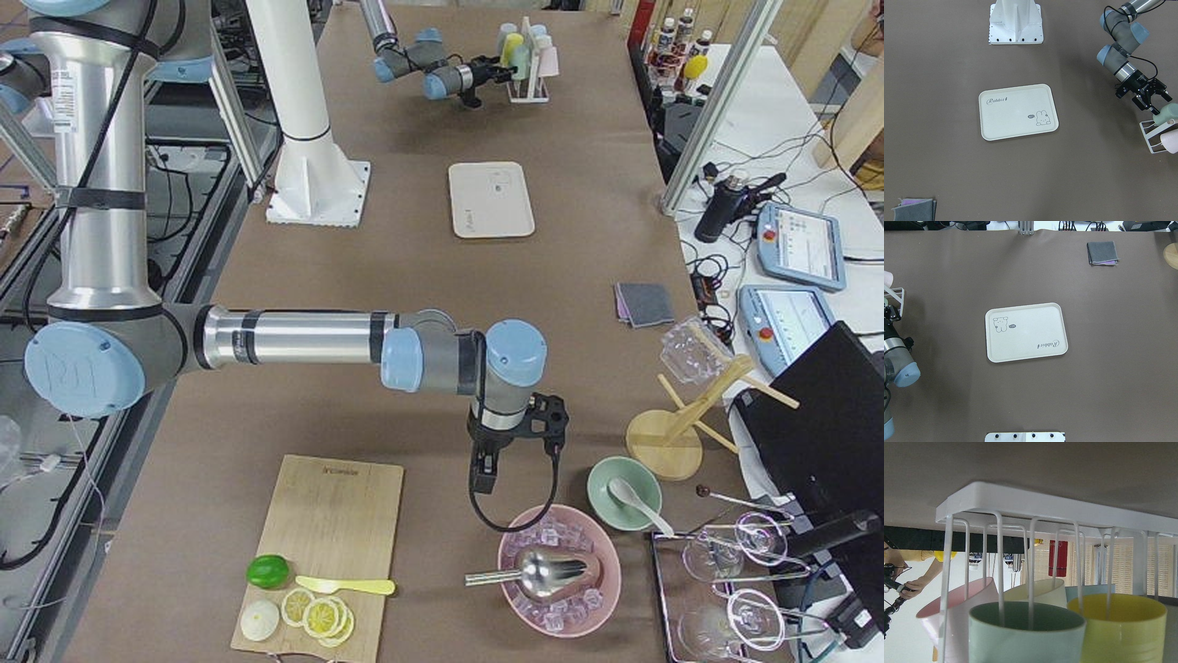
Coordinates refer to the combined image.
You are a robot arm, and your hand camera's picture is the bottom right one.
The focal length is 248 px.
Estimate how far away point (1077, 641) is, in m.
0.140
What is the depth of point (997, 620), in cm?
17.5
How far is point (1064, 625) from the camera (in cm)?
17.3
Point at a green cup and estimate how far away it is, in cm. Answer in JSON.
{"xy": [1028, 636], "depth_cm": 12.5}
